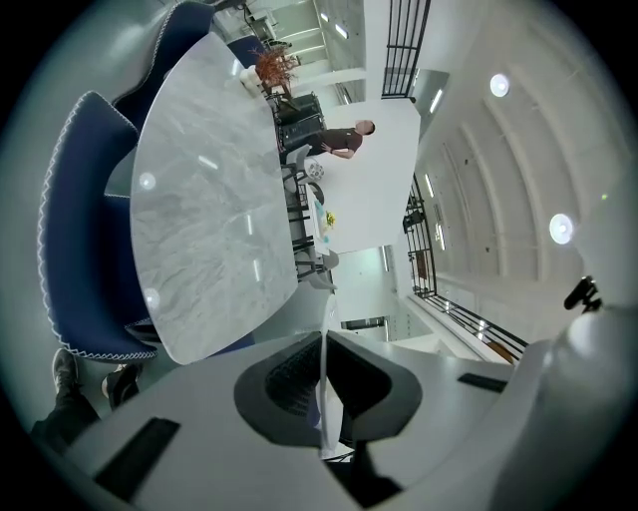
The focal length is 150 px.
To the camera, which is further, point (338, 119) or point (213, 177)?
point (338, 119)

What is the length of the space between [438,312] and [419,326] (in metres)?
0.570

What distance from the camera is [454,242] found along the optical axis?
5.283 m

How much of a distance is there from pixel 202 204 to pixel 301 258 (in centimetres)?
156.3

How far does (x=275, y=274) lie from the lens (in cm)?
54.8

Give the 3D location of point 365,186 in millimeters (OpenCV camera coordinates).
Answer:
(963, -1532, 3019)

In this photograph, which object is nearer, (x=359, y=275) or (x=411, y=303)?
(x=411, y=303)

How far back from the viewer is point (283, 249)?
2.150ft

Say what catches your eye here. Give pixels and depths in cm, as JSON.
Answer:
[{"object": "table", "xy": [204, 231], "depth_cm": 27.5}]

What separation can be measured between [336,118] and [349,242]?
3.149 metres

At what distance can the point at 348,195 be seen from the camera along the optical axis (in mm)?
3105

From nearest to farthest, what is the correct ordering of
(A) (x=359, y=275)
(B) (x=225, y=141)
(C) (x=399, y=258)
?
(B) (x=225, y=141) < (C) (x=399, y=258) < (A) (x=359, y=275)

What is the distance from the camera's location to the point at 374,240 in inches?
125.76

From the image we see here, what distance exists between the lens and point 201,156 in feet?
0.864

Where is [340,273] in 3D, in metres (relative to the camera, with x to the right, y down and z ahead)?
(0.714, 0.634, 5.452)

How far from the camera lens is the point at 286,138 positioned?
2.574m

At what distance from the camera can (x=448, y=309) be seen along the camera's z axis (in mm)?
3138

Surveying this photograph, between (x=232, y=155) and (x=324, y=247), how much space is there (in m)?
1.319
